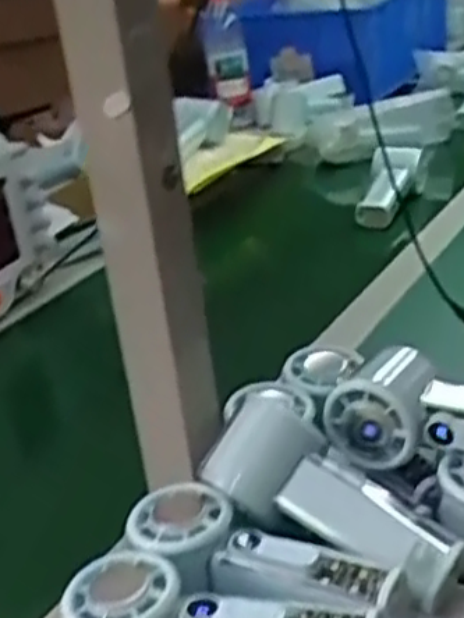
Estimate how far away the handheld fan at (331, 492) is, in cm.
48.7
